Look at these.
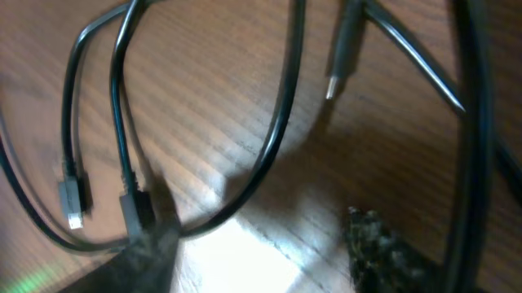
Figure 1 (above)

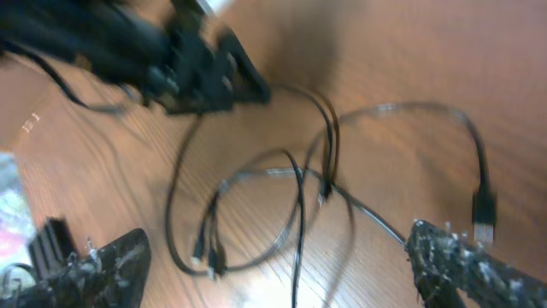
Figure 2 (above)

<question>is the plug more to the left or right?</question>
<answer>right</answer>
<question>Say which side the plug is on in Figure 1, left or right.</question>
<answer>left</answer>
